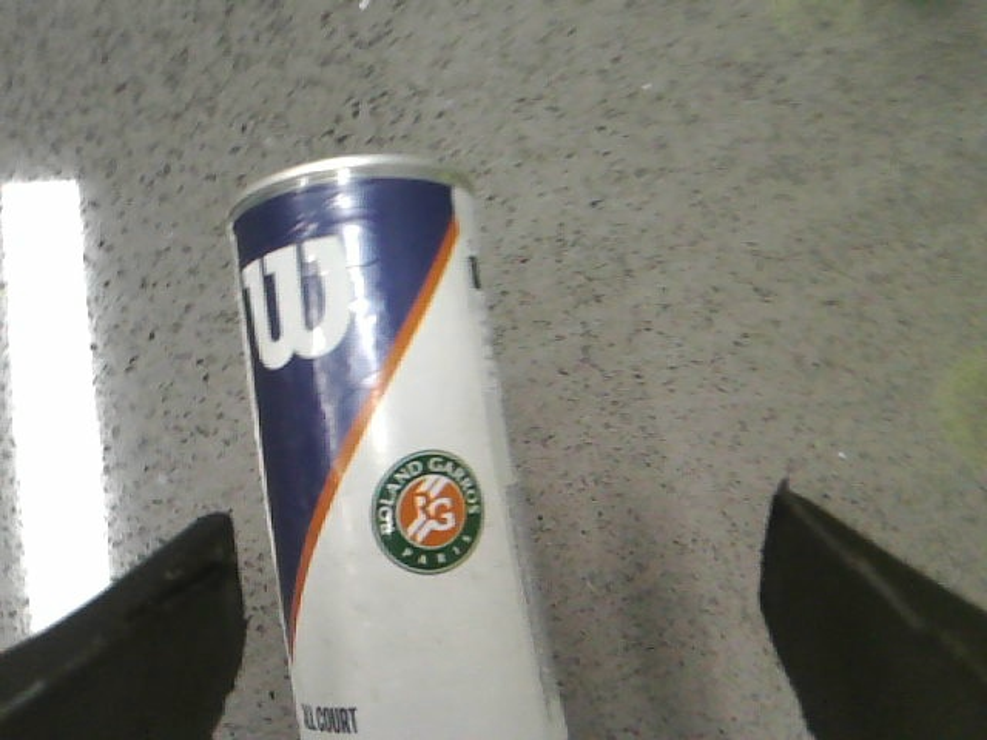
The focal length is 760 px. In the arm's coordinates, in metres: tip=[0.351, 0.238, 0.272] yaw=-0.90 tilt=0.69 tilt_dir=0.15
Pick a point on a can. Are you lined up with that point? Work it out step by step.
Can: at (412, 635)
Going straight down, the gripper lands at: (389, 549)
Error right in the image: about 0.007 m
Error up in the image: about -0.020 m
Image right, in the arm's axes = (cos(yaw), sin(yaw)) = (cos(-0.90), sin(-0.90)) = (0.622, -0.783)
Image up, in the arm's axes = (-sin(yaw), cos(yaw)) = (0.783, 0.622)
Move = error right * image right + error up * image up = 0.007 * (0.622, -0.783) + (-0.020) * (0.783, 0.622) = (-0.011, -0.018) m
Goal = tip + move = (0.351, 0.238) + (-0.011, -0.018) = (0.340, 0.220) m
Length of the move = sqrt((-0.011)^2 + (-0.018)^2) = 0.021 m
Lined up (within 0.02 m)? 0.021 >= 0.02, so no
